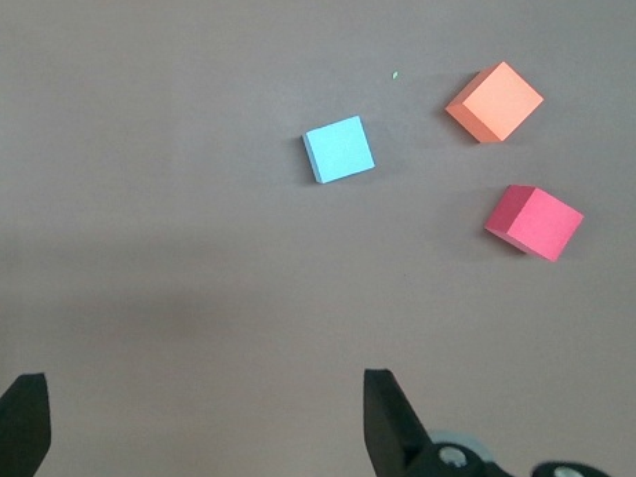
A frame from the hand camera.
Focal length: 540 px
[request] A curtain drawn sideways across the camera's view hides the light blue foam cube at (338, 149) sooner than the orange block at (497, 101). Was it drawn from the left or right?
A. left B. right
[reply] A. left
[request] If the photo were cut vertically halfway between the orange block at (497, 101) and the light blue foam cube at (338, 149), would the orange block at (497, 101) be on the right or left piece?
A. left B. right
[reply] B. right
